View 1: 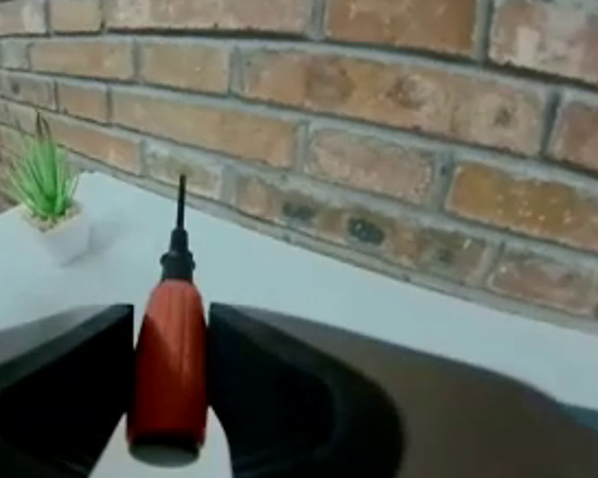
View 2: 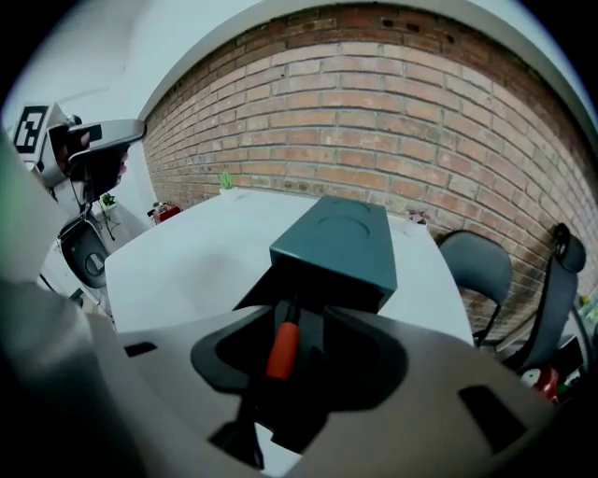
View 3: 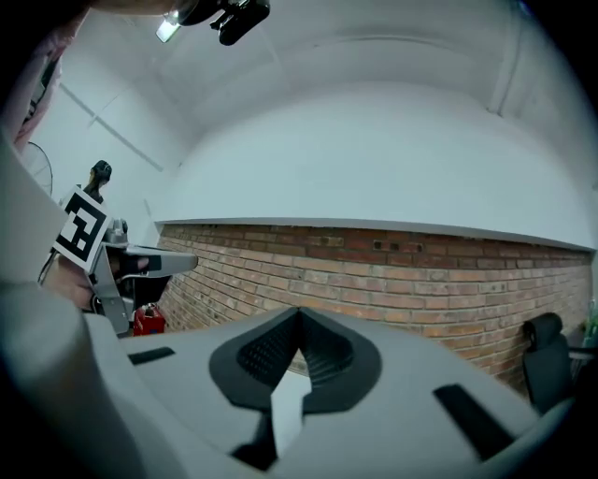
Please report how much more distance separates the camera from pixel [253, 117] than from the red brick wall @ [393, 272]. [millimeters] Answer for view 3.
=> 742 mm
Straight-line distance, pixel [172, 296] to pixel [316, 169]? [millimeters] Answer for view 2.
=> 505 mm
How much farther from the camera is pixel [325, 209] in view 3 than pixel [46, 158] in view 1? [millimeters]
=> 357 mm
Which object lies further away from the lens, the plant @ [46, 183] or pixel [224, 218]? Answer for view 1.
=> pixel [224, 218]
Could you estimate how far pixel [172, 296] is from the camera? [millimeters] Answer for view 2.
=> 176 mm
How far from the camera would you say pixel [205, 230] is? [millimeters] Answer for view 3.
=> 1021 mm
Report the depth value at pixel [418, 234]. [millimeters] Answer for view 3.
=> 523 mm
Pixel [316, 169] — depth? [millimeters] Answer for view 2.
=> 452 mm
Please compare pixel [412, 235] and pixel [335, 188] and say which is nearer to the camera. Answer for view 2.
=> pixel [412, 235]
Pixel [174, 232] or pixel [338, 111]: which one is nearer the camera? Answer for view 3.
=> pixel [338, 111]
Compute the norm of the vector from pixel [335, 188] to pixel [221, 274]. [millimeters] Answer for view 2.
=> 418 mm
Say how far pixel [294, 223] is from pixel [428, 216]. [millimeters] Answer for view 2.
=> 327 mm
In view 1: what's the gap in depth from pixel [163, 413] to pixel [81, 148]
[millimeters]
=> 288 mm
